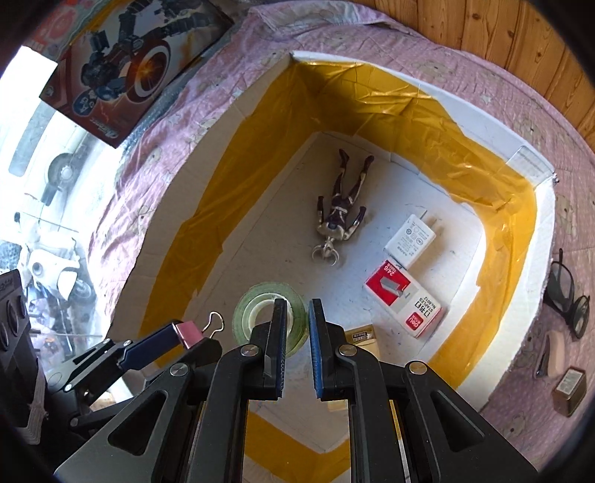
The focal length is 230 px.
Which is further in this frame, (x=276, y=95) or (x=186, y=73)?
(x=186, y=73)

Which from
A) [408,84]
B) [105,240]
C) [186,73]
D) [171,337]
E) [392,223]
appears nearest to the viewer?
[408,84]

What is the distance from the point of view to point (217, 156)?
164mm

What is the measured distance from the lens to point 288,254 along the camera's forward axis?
0.773ft

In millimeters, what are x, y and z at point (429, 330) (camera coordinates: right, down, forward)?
(127, 80, 179)

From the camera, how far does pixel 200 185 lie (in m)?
0.17

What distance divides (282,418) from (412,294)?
0.19 meters

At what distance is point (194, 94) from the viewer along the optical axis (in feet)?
1.14

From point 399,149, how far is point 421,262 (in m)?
0.11

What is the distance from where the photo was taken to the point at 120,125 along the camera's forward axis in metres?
0.39

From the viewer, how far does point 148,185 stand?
34.0 cm

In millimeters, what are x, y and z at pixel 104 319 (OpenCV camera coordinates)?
(-375, 146, 319)

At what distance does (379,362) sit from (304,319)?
2.49 inches

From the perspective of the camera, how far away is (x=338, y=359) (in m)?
0.08

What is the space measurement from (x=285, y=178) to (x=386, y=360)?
0.22m

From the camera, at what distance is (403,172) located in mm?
215

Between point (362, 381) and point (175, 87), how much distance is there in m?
0.60

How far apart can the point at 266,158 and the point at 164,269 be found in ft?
0.46

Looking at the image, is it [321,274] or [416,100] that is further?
[321,274]

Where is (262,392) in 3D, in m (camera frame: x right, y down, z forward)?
(-0.011, 0.050, 0.066)

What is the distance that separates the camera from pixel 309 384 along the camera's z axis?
201 millimetres

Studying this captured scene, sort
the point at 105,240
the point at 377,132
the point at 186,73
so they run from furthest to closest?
the point at 186,73
the point at 105,240
the point at 377,132

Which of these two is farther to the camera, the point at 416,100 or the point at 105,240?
the point at 105,240
